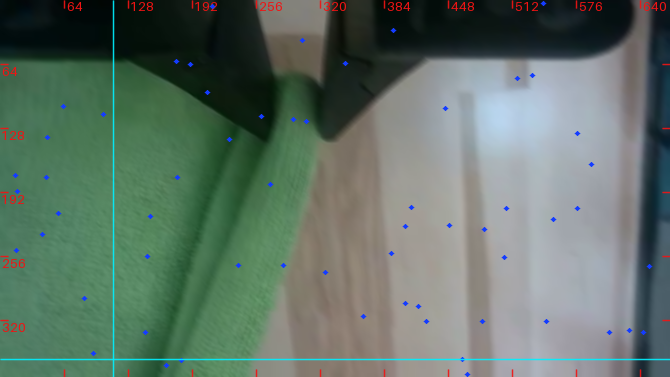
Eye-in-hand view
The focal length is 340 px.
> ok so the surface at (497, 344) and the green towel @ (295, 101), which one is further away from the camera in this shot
the surface at (497, 344)
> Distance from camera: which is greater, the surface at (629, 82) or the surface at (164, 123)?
the surface at (629, 82)
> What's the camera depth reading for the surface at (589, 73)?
0.187 m
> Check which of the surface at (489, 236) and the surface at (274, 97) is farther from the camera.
the surface at (489, 236)
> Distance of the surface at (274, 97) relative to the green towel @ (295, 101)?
0.007 m
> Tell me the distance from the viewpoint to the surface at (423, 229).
0.158 m
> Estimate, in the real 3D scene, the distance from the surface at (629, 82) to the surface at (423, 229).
0.164 m
